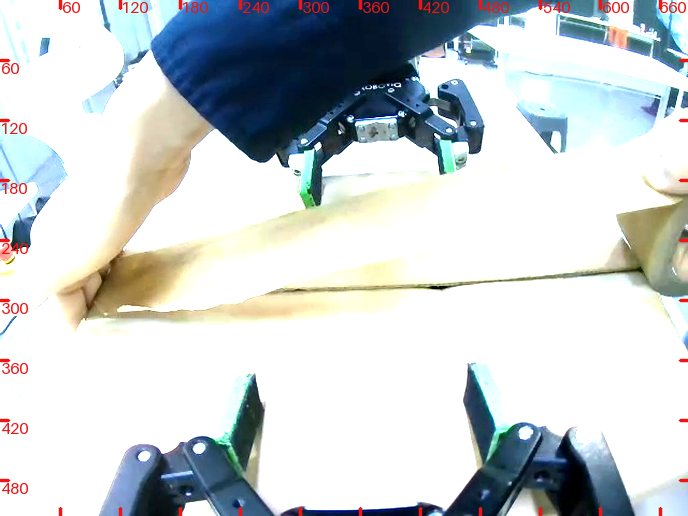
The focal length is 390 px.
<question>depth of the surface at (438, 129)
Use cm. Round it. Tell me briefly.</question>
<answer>About 25 cm.</answer>
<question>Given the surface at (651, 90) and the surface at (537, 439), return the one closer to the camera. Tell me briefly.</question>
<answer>The surface at (537, 439) is closer.</answer>
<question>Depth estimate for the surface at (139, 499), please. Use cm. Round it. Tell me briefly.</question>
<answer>7 cm from the camera.</answer>
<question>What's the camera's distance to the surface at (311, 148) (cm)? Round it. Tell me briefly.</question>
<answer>The depth is 26 cm.</answer>
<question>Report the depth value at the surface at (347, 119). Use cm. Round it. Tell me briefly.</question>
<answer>27 cm.</answer>
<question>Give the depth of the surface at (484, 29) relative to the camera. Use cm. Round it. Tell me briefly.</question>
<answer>Depth: 148 cm.</answer>
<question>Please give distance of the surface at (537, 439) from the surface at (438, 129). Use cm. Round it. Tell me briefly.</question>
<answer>About 21 cm apart.</answer>
